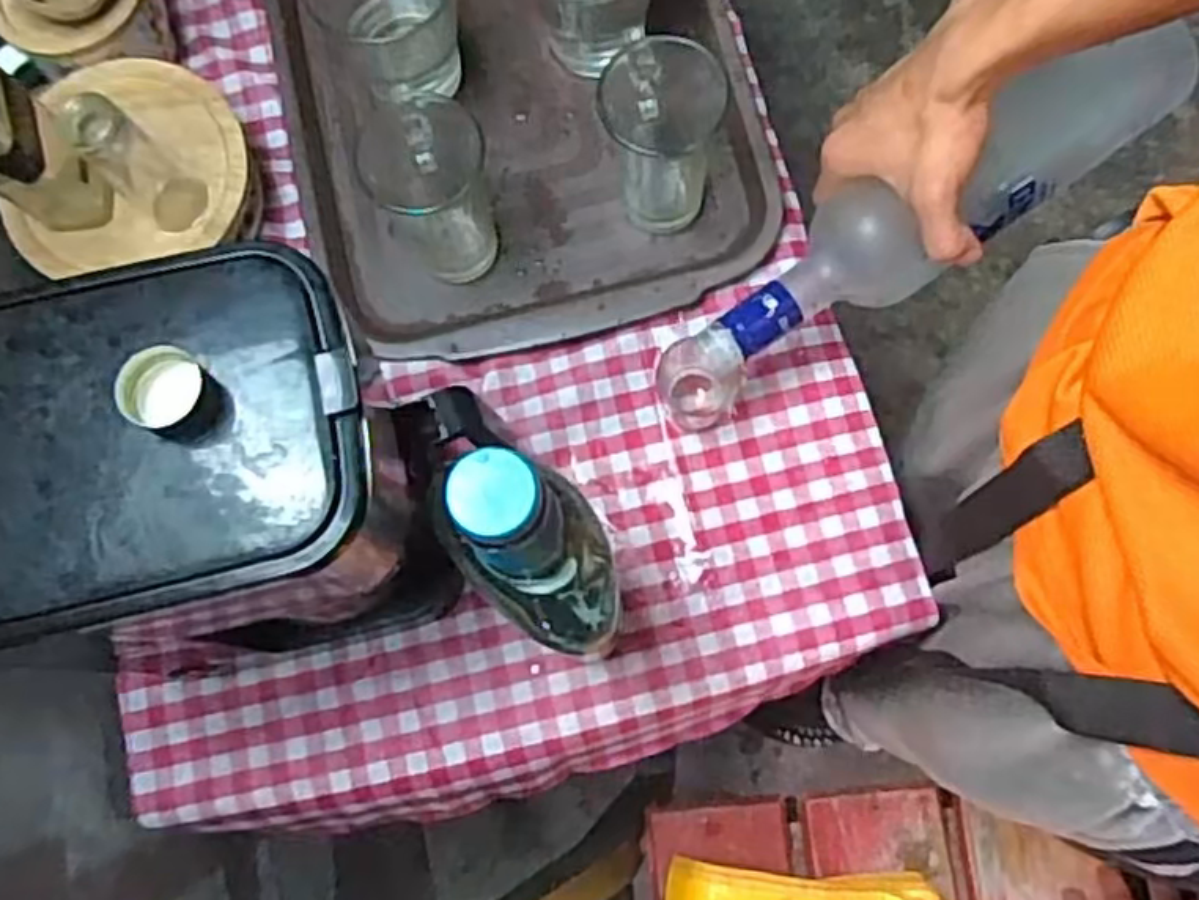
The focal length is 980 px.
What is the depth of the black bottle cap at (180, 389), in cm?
35.5
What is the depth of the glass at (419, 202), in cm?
60.7
